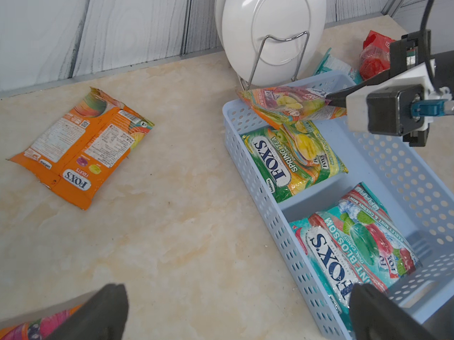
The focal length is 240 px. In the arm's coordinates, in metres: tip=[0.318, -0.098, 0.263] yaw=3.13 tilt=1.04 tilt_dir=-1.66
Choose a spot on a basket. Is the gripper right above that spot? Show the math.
Basket: pixel (453, 246)
Spot straight below the gripper: (205, 308)
Gap right in the picture ≈ 0.357 m
Gap up in the picture ≈ 0.072 m
Picture right, in the arm's axes = (cos(yaw), sin(yaw)) = (cos(3.13), sin(3.13)) = (-1.000, 0.012)
Picture up, in the arm's axes = (-sin(yaw), cos(yaw)) = (-0.012, -1.000)
Move = gap right × picture right + gap up × picture up = 0.357 × (-1.000, 0.012) + 0.072 × (-0.012, -1.000) = (-0.358, -0.068) m
Target = tip + move = (0.318, -0.098) + (-0.358, -0.068) = (-0.040, -0.166) m
Length of the move = √((-0.358)² + (-0.068)²) = 0.364 m
Lined up (within 0.02 m)? 0.364 ≥ 0.02, so no
